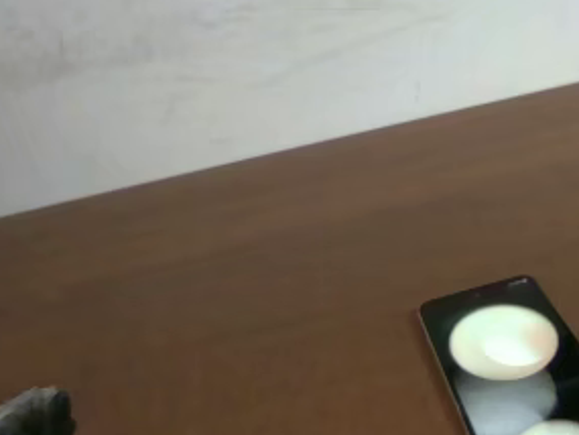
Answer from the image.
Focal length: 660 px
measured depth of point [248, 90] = 0.61 m.
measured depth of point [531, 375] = 0.31 m.
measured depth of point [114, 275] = 0.51 m.
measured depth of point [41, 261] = 0.56 m.
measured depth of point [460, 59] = 0.60 m.
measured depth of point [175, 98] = 0.61 m.
